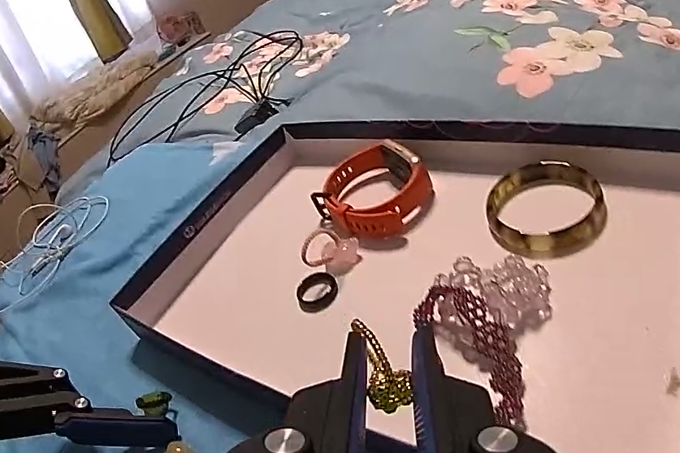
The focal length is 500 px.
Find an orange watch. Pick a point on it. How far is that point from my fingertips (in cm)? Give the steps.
Where the fingertips would meet: at (389, 362), depth ≈ 12.9 cm
Orange watch: at (375, 221), depth ≈ 27.0 cm
Forward = object depth − fingertip depth = 27.0 − 12.9 = 14.1 cm
Right of the fingertips ≈ -0.6 cm
Down from the fingertips ≈ -3.8 cm
Total distance = √(forward² + right² + down²) = √(14.1² + (-0.6)² + (-3.8)²) = 14.6 cm
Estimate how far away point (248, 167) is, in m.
0.348
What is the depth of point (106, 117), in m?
1.985
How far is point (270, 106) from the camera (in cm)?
73.2
